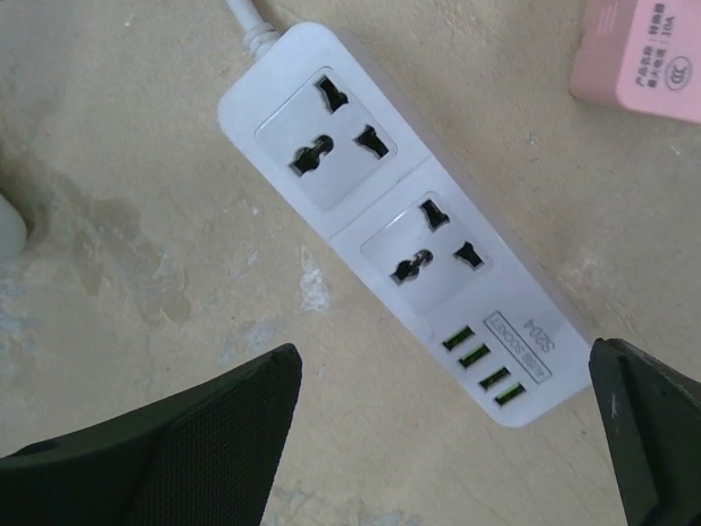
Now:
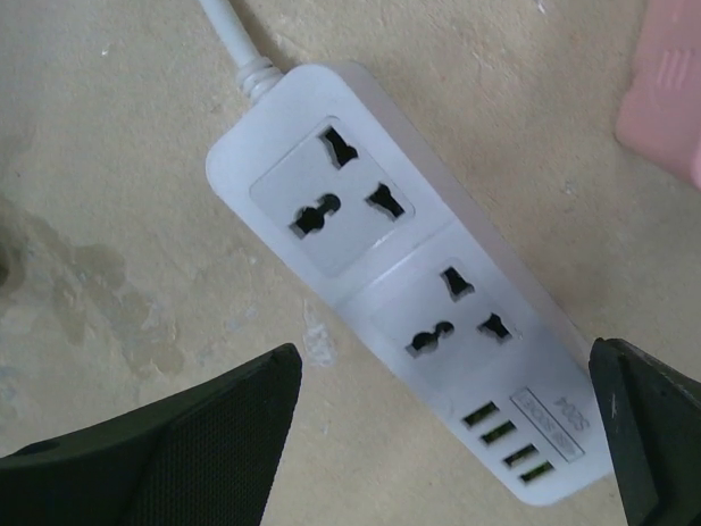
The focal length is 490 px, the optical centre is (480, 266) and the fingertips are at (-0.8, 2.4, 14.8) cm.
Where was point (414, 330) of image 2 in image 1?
[398, 259]
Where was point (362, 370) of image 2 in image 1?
[353, 313]
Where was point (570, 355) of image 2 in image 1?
[536, 280]
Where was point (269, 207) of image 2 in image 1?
[272, 148]
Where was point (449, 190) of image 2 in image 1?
[426, 133]
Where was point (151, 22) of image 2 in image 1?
out of view
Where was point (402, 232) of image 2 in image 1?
[386, 169]
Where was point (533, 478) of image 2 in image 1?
[507, 401]
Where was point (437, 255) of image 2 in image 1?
[417, 189]
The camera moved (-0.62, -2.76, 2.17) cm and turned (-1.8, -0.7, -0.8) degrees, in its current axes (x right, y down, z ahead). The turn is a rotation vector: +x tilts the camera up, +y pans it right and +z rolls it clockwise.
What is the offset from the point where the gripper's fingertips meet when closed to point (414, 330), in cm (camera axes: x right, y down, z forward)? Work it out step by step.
Same point in image 1: (398, 259)
Lens distortion: small
With the camera's turn undone = (398, 259) rotated by (1.8, 0.7, 0.8) degrees = (404, 243)
Shift in y = 243 − 330 = -87 px
Pixels from centre = 243 − 266 = -23 px
Depth = (focal length × move down − pixels from centre × move ahead) / shift = (490 × (-2.76) − (-23) × 2.17) / (-87) = (-1352.4 − (-49.91)) / (-87) = -1302.49 / (-87) = 15.0 cm
Right of the camera = (x − centre x) × depth / focal length = (414 − 480) × 15.0 / 490 = -2.0 cm
Down from the camera = (y − centre y) × depth / focal length = (330 − 266) × 15.0 / 490 = 2.0 cm
From the fingertips = (right, down, depth) − fingertips = (-2.0, 2.0, 15.0) − (-0.8, 2.4, 14.8) = (-1.2, -0.4, 0.2) cm
Is that point where the fingertips would close? yes
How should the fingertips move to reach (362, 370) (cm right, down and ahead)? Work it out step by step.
Same point in image 1: (353, 313)
Lens distortion: small
With the camera's turn undone = (353, 313) rotated by (1.8, 0.7, 0.8) degrees = (359, 296)
Shift in y = 296 − 370 = -74 px
Pixels from centre = 296 − 266 = 30 px
Depth = (focal length × move down − pixels from centre × move ahead) / shift = (490 × (-2.76) − 30 × 2.17) / (-74) = (-1352.4 − 65.1) / (-74) = -1417.5 / (-74) = 19.2 cm
Right of the camera = (x − centre x) × depth / focal length = (362 − 480) × 19.2 / 490 = -4.6 cm
Down from the camera = (y − centre y) × depth / focal length = (370 − 266) × 19.2 / 490 = 4.1 cm
From the fingertips = (right, down, depth) − fingertips = (-4.6, 4.1, 19.2) − (-0.8, 2.4, 14.8) = (-3.8, 1.7, 4.4) cm
Is that point where the fingertips would close? no
